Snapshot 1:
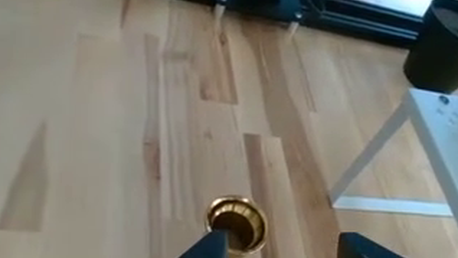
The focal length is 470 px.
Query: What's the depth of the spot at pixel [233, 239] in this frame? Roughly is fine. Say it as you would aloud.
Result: two hundred thirty millimetres
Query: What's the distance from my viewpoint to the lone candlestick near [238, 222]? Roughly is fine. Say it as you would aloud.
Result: two hundred thirty-four millimetres
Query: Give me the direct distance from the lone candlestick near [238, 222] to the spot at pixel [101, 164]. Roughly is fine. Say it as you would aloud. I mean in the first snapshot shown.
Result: two hundred twenty millimetres
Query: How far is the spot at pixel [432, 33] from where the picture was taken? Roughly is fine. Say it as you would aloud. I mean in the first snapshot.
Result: six hundred eighteen millimetres
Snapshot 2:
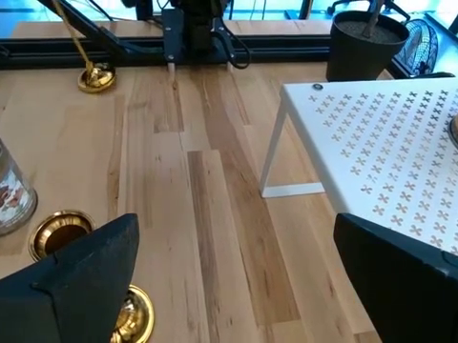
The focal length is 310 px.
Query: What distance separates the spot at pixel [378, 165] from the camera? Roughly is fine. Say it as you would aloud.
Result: two hundred nineteen millimetres
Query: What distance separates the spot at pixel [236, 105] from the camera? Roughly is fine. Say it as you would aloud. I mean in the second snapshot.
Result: four hundred ninety-nine millimetres
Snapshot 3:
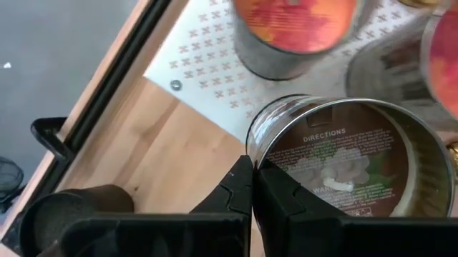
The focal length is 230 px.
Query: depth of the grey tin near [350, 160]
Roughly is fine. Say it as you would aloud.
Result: one hundred nineteen millimetres
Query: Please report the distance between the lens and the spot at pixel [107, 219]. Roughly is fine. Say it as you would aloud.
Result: thirty-four millimetres
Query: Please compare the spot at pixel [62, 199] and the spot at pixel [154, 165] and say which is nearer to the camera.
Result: the spot at pixel [62, 199]
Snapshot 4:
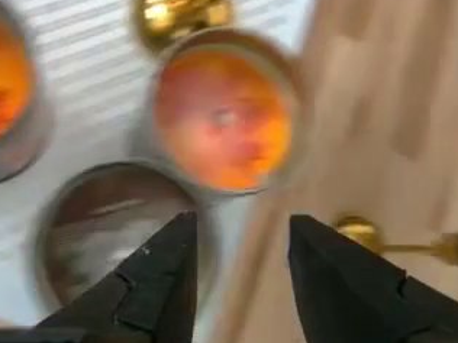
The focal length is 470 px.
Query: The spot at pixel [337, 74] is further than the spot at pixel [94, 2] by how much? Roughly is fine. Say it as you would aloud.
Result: two hundred nineteen millimetres
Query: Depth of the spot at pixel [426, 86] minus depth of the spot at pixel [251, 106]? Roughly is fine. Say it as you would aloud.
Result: three hundred ten millimetres
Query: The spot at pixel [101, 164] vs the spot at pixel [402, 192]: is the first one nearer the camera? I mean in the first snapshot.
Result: yes
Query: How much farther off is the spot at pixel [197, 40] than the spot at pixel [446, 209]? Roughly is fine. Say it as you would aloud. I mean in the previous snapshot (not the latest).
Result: one hundred one millimetres
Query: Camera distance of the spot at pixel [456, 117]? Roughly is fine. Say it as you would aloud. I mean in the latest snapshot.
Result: five hundred thirty millimetres
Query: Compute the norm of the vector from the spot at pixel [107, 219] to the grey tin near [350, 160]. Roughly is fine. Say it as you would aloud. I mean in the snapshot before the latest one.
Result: one hundred seventeen millimetres
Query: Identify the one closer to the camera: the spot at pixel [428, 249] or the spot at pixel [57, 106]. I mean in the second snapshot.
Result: the spot at pixel [428, 249]
